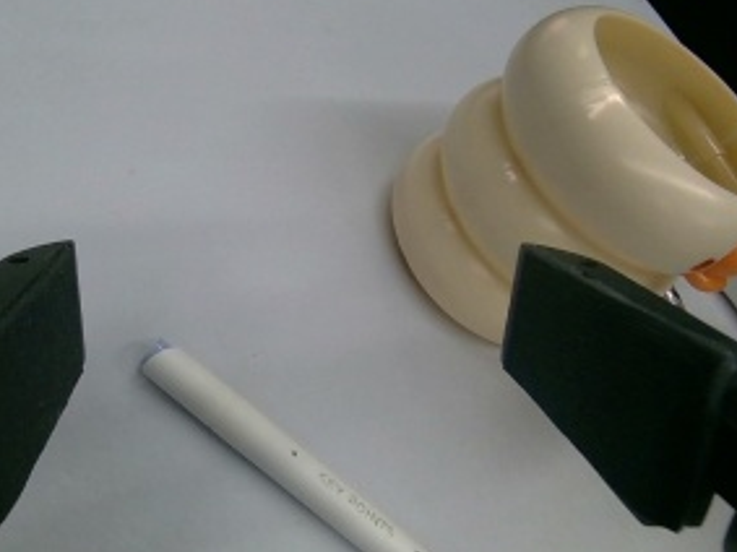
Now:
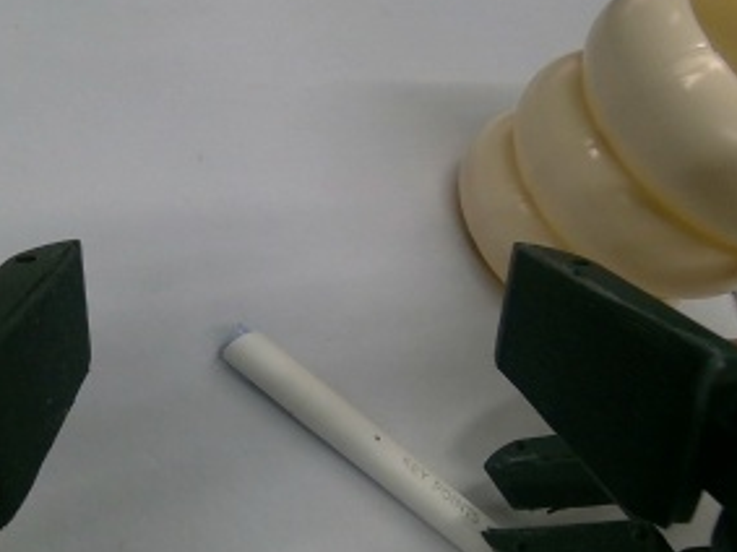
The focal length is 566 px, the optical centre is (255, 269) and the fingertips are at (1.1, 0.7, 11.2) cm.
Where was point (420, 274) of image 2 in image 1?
[351, 291]
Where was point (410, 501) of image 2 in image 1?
[326, 516]
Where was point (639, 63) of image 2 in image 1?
[549, 92]
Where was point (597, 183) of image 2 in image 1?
[514, 205]
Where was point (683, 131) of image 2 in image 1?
[588, 158]
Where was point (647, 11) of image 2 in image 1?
[559, 42]
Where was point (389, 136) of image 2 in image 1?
[325, 155]
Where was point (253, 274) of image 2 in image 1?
[179, 289]
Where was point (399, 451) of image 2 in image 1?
[316, 466]
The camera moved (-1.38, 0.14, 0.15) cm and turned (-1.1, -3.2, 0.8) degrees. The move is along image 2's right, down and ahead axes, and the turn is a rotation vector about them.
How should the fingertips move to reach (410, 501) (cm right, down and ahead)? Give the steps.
Match in image 1: (326, 516)
Lens distortion: small
Without the rotation = (326, 516) rotated by (1.1, 3.2, -0.8) degrees = (361, 504)
Disparity in x = 361 - 410 = -49 px
Pixels from centre = 361 - 255 = 106 px
Depth = (focal length * move right - pixels from centre * move ahead) / disparity = (566 * (-1.38) - 106 * 0.15) / (-49) = (-781.08 - 15.9) / (-49) = -796.98 / (-49) = 16.3 cm
Right of the camera = (x - centre x) * depth / focal length = (410 - 255) * 16.3 / 566 = 4.5 cm
Down from the camera = (y - centre y) * depth / focal length = (501 - 269) * 16.3 / 566 = 6.7 cm
From the fingertips = (right, down, depth) - fingertips = (4.5, 6.7, 16.3) - (1.1, 0.7, 11.2) = (3.4, 6.0, 5.1) cm
Is that point where the fingertips would close? no
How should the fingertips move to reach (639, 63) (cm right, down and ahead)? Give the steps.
Match in image 1: (549, 92)
Lens distortion: small
Without the rotation = (549, 92) rotated by (1.1, 3.2, -0.8) degrees = (590, 70)
Disparity in x = 590 - 639 = -49 px
Pixels from centre = 590 - 255 = 335 px
Depth = (focal length * move right - pixels from centre * move ahead) / disparity = (566 * (-1.38) - 335 * 0.15) / (-49) = (-781.08 - 50.25) / (-49) = -831.33 / (-49) = 17.0 cm
Right of the camera: about 11.7 cm
Down from the camera: about -6.3 cm
From the fingertips = (right, down, depth) - fingertips = (11.7, -6.3, 17.0) - (1.1, 0.7, 11.2) = (10.6, -7.0, 5.8) cm
Is that point where the fingertips would close? no
